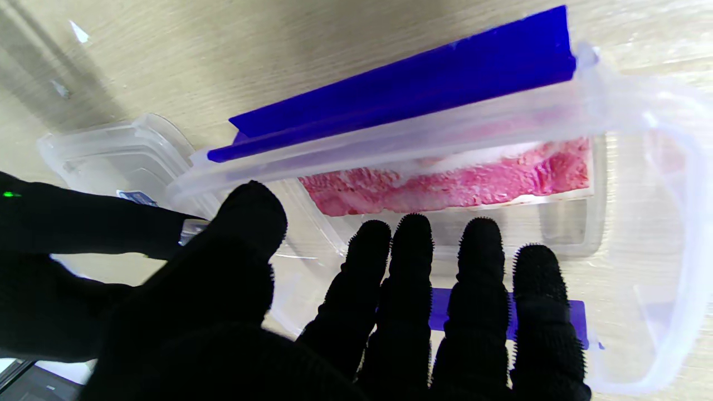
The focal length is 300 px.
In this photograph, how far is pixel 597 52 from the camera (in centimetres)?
10.6

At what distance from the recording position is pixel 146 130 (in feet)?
0.71

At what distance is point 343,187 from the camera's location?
0.18m

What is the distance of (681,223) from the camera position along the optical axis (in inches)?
5.46

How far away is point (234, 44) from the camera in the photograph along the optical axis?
0.15 m

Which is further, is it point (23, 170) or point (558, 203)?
point (23, 170)

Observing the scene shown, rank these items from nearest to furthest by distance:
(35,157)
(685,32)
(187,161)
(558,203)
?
1. (685,32)
2. (558,203)
3. (187,161)
4. (35,157)

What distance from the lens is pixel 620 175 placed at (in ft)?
0.44

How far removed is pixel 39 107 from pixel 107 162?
0.06 m

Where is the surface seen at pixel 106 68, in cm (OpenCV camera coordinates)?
(-16.4, -8.4, 19.0)

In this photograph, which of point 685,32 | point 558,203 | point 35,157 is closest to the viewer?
point 685,32

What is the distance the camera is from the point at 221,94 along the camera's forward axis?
0.568 ft

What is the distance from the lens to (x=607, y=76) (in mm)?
110

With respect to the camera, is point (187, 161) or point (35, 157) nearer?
point (187, 161)

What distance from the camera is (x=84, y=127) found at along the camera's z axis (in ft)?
0.79

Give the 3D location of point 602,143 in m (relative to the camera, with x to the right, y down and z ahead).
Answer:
(0.101, -0.025, 0.127)

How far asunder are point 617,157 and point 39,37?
33.8 cm

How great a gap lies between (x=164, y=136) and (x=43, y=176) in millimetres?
241

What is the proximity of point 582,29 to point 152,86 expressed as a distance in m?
0.22

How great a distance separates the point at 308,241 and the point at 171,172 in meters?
0.12

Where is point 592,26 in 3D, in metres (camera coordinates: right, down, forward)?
(0.078, -0.060, 0.102)

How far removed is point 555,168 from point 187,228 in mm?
180

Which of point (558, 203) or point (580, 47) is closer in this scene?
point (580, 47)
